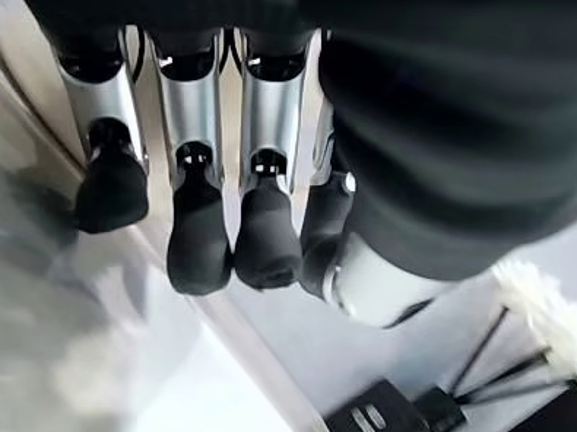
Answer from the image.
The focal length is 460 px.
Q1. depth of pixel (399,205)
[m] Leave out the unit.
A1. 0.074

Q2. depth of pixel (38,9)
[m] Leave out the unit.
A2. 0.079

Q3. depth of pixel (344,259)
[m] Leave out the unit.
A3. 0.106

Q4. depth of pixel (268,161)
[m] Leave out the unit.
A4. 0.135

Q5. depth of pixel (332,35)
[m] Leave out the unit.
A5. 0.067

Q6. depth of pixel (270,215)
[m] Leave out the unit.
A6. 0.129

